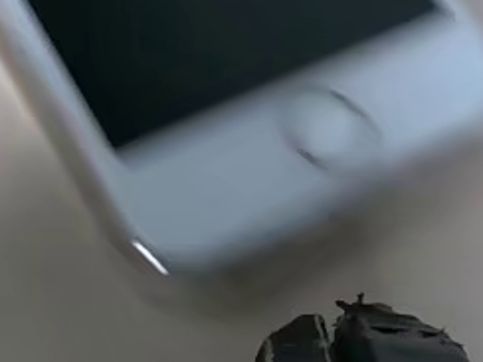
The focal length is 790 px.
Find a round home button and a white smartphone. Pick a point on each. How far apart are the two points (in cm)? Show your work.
Round home button: pixel (329, 131), depth ≈ 10.3 cm
White smartphone: pixel (337, 68), depth ≈ 10.6 cm
Difference across the image ≈ 0.9 cm
Depth difference = 10.6 - 10.3 = 0.3 cm
Straight-line distance = √(difference across the image² + depth difference²) = √(0.9² + 0.3²) = 0.9 cm
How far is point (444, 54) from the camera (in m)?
0.111
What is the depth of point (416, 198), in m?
0.110
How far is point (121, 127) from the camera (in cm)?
9.9
